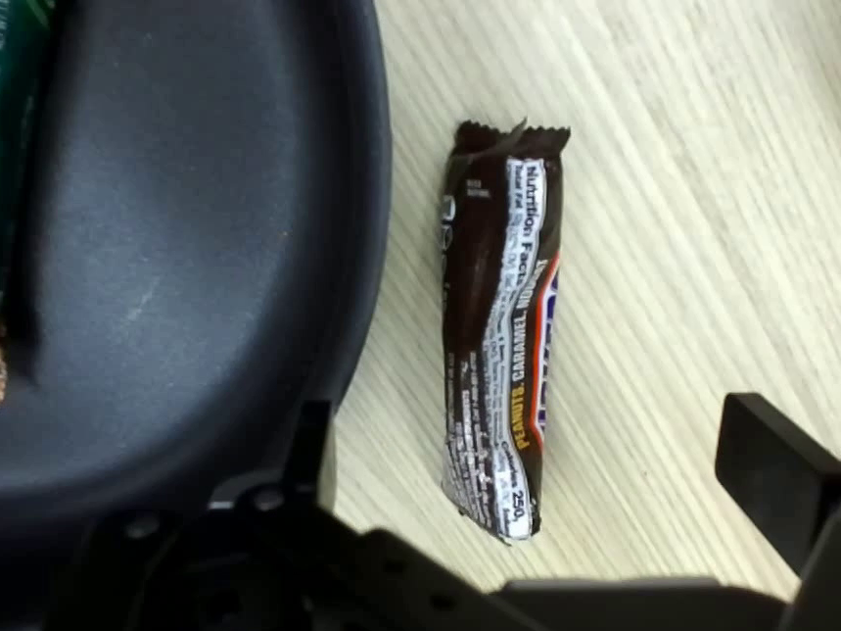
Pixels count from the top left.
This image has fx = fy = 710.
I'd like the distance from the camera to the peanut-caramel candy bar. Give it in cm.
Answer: 20.5
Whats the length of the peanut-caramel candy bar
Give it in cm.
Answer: 11.6
